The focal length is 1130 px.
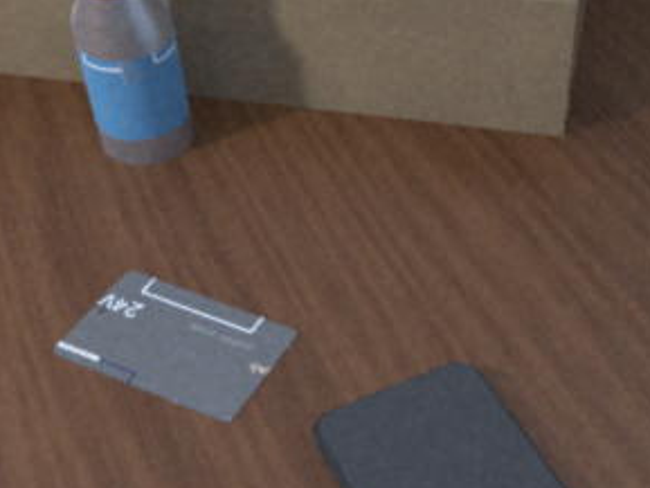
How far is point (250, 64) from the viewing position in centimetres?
58.2

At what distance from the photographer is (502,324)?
1.541 ft

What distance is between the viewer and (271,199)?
1.769 feet

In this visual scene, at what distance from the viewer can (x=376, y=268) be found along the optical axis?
0.500 meters

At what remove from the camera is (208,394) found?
45.2 cm

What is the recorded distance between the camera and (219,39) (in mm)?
576

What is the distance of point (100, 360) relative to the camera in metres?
0.470
